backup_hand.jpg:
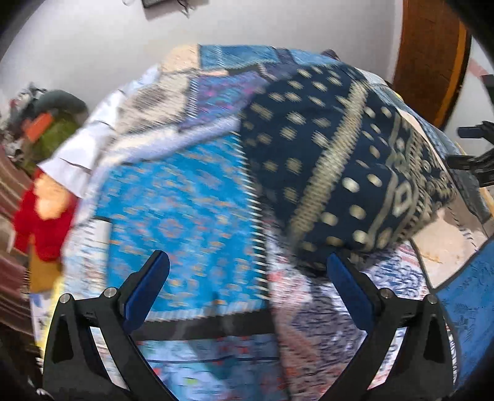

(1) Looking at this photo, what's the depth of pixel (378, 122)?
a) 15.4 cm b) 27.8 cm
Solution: a
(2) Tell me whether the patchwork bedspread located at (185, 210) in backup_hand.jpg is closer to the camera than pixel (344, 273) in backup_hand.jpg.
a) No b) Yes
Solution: a
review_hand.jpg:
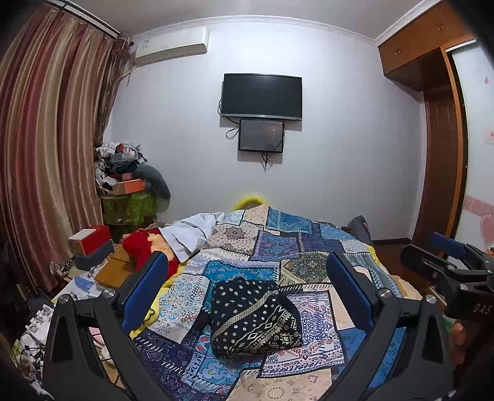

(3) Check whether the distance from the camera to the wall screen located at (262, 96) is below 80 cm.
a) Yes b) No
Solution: b
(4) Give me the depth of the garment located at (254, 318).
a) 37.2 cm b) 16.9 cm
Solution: a
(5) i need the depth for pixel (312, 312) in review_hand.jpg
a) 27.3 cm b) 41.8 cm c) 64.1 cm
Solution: b
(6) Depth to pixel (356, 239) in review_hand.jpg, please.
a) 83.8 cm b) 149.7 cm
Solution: a
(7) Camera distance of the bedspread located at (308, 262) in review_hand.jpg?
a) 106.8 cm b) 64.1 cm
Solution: b
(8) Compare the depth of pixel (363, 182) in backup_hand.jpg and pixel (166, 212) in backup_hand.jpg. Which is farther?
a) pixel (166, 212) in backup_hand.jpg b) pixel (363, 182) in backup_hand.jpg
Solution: a
